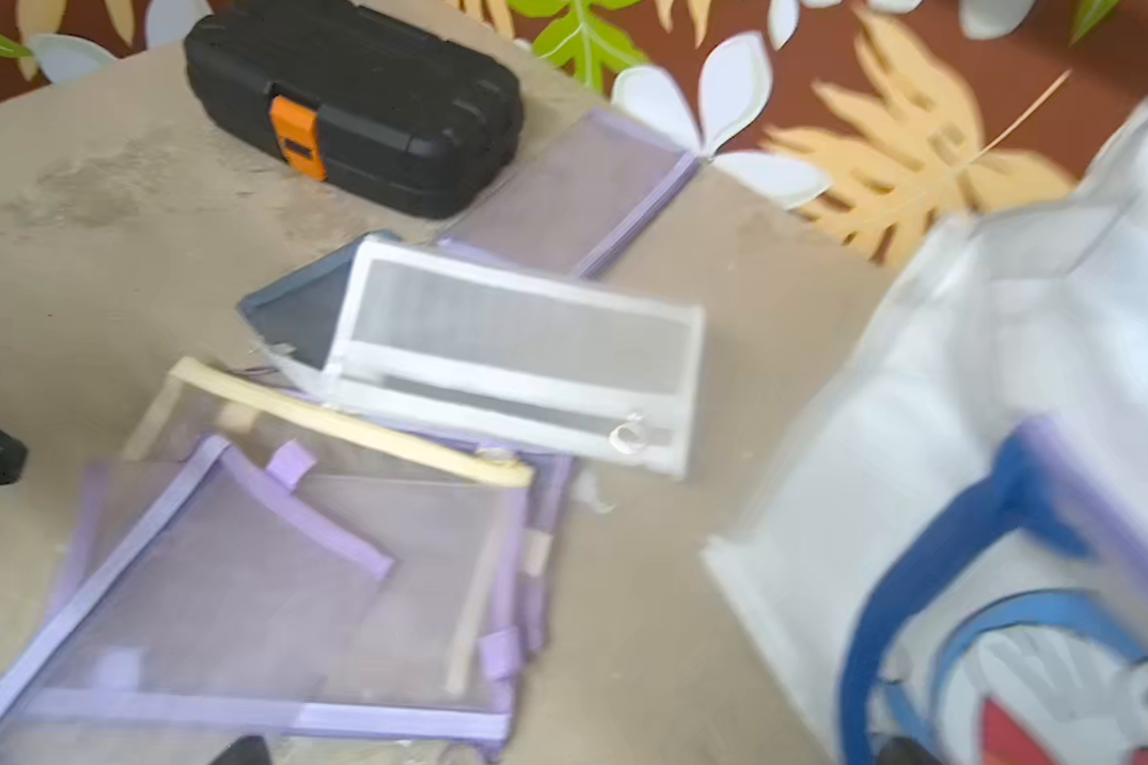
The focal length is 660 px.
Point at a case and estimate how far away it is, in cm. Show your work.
Location: (359, 97)
Edges: (316, 178), (382, 13)
Span in the image = sqrt((382 - 316)^2 + (178 - 13)^2) = 178 px
Physical span: about 13.1 cm
Distance from the camera = focal length * physical span / span in the image = 660 * 13.1 / 178 = 48.6 cm
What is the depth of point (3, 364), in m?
0.393
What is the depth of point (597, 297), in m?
0.412
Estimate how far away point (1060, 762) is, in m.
0.213
